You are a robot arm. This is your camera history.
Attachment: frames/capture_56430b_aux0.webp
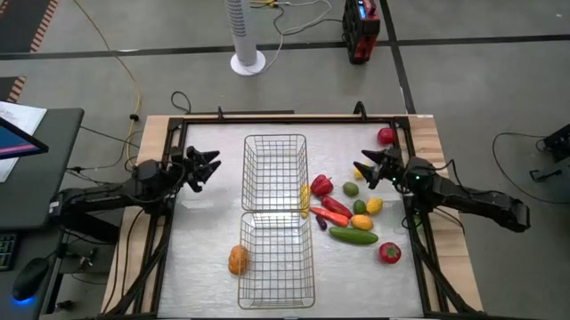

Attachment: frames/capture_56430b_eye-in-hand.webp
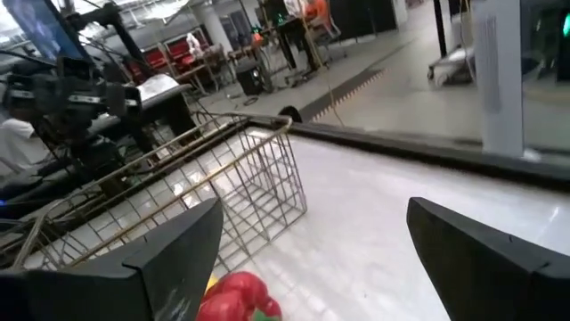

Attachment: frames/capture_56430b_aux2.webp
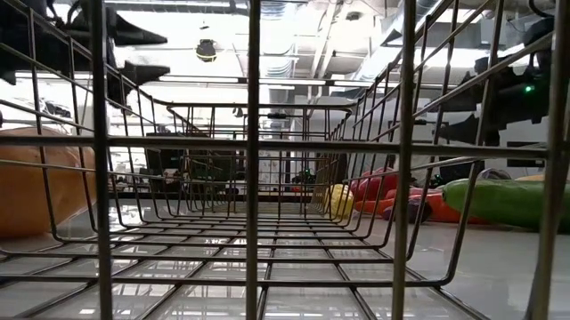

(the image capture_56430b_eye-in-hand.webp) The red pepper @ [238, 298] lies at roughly 19.9 centimetres from the camera.
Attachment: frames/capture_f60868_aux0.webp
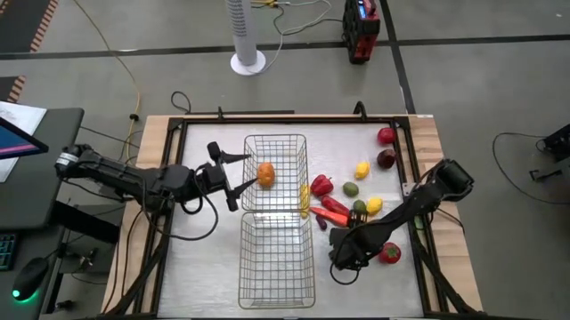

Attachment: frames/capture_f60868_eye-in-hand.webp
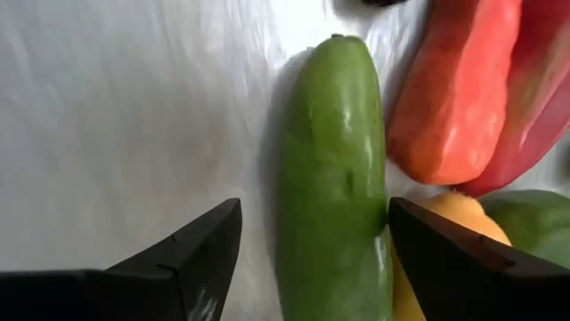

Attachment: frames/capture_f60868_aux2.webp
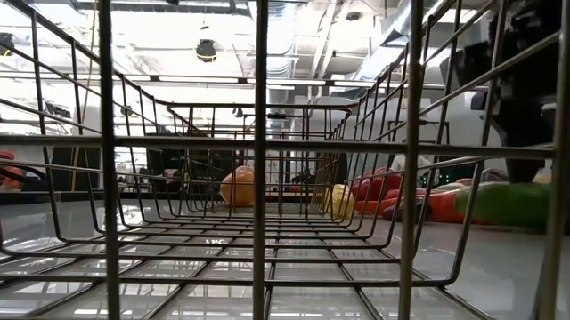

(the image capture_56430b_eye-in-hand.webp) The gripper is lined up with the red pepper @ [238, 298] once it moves 4.6 centimetres left and 10.3 centimetres down.
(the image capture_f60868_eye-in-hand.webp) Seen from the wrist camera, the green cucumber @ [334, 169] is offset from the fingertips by 0.6 centimetres right.
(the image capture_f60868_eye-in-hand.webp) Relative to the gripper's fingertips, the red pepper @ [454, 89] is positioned 5.2 centimetres right, 4.3 centimetres up and 1.6 centimetres forward.
